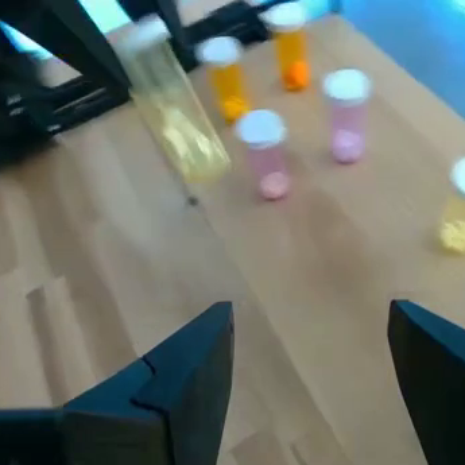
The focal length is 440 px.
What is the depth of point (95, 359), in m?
0.421
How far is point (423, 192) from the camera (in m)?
0.291
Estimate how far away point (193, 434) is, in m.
0.071
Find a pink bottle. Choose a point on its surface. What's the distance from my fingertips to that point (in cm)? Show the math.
Where the fingertips would meet: at (319, 317), depth ≈ 10.9 cm
Pink bottle: at (344, 82), depth ≈ 26.5 cm
Ahead = object depth − fingertip depth = 26.5 − 10.9 = 15.6 cm
Right of the fingertips ≈ 3.0 cm
Down from the fingertips ≈ -11.5 cm
Total distance = √(ahead² + right² + down²) = √(15.6² + 3.0² + (-11.5)²) = 19.6 cm
